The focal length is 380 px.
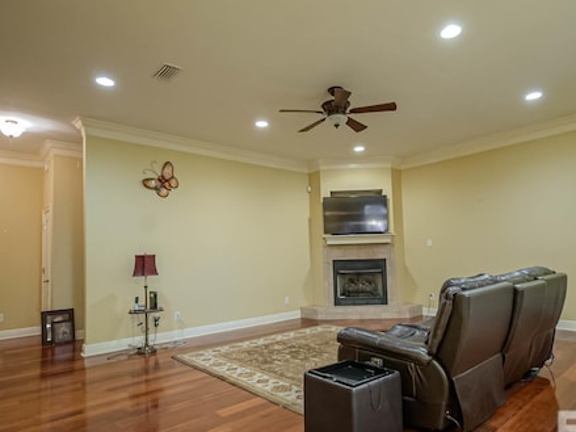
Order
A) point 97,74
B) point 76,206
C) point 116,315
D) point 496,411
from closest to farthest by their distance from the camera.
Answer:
point 496,411 < point 97,74 < point 116,315 < point 76,206

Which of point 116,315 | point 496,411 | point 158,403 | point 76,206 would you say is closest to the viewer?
point 496,411

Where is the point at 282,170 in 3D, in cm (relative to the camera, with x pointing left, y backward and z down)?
(8, -706, -83)

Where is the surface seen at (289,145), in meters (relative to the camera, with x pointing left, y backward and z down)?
(-0.03, -6.21, -1.13)

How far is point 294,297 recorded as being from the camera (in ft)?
22.7

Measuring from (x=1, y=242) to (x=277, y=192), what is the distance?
14.8 feet

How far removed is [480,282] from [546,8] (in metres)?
2.13

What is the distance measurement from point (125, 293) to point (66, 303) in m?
1.44

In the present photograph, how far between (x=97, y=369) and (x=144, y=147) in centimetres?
296

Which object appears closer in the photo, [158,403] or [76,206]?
[158,403]

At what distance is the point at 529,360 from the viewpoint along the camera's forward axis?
304 cm

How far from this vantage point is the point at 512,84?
162 inches

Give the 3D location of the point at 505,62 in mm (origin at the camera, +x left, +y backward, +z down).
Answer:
(-2085, -3628, -1456)

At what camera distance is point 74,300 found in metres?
5.92

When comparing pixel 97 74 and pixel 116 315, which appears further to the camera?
pixel 116 315

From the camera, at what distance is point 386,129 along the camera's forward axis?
5.54m

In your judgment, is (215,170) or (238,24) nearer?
(238,24)

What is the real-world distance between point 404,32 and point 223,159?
376 cm

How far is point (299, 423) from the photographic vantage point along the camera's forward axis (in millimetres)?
2553

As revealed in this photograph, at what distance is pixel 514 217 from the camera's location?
5.62 meters

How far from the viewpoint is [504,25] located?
305cm

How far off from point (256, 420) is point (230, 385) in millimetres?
821

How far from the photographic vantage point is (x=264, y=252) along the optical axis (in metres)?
6.62
